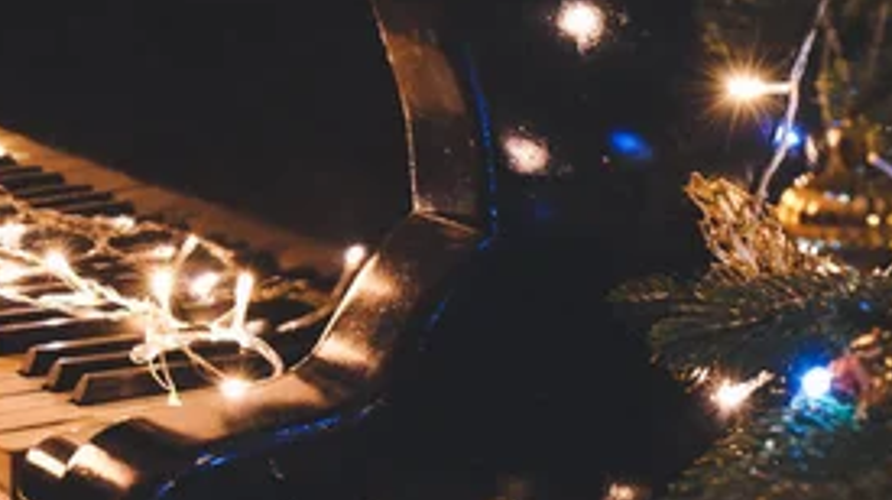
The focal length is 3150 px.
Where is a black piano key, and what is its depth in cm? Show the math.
Pixel: (150, 378)
Opposite edges: (72, 394), (257, 358)
Span in the image = sqrt((257 - 72)^2 + (394 - 358)^2) = 188 px
Actual span: about 9.0 cm
Distance = focal length * actual span / span in the image = 3150 * 9.0 / 188 = 150.8 cm
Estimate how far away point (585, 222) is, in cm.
143.0
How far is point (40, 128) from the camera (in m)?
1.924
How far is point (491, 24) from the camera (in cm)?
141.7
